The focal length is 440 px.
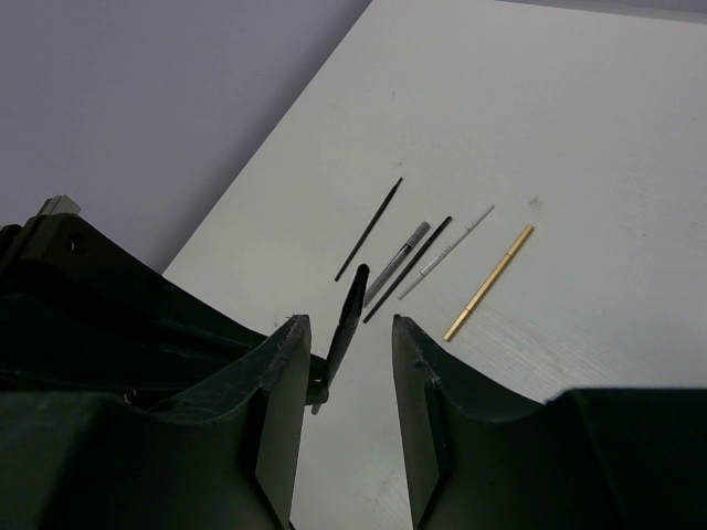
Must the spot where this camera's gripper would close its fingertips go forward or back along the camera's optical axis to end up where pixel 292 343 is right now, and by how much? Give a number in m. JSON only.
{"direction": "back", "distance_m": 0.036}

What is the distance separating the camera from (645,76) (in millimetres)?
466

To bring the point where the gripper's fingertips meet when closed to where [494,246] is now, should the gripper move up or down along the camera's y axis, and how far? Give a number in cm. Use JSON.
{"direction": "up", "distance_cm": 3.9}

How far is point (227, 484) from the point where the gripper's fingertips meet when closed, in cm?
9.2

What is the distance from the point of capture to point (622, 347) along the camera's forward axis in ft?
1.245

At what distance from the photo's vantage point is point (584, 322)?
0.402 m

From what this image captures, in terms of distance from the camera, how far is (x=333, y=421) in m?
0.489

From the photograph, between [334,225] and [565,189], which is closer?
[565,189]

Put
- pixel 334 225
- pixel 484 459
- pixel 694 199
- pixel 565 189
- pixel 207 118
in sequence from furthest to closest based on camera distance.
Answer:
pixel 207 118, pixel 334 225, pixel 565 189, pixel 694 199, pixel 484 459

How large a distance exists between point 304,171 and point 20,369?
0.582 m

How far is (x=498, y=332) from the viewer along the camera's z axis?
0.437 meters

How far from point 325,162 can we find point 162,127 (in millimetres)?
263

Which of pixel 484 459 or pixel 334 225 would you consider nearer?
pixel 484 459

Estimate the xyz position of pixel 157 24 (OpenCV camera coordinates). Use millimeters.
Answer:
(-271, -337, 607)

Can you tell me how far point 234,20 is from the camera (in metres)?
0.670

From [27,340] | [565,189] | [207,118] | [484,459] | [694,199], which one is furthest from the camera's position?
[207,118]

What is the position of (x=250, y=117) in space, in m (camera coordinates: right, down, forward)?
(-0.175, -0.257, 0.764)

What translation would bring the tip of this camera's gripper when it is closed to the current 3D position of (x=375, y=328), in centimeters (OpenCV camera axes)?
(3.0, 5.5, 36.1)

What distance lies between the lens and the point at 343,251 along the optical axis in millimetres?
580

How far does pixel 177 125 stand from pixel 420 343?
69.4cm

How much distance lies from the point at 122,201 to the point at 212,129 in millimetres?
188

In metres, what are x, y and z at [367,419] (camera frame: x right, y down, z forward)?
(0.019, 0.169, 0.471)

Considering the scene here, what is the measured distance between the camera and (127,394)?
15.5cm

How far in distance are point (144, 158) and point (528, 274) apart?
58.9 centimetres

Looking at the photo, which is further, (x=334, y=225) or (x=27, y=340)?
(x=334, y=225)

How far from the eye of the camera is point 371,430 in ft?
1.519

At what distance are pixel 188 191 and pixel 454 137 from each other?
46.3 cm
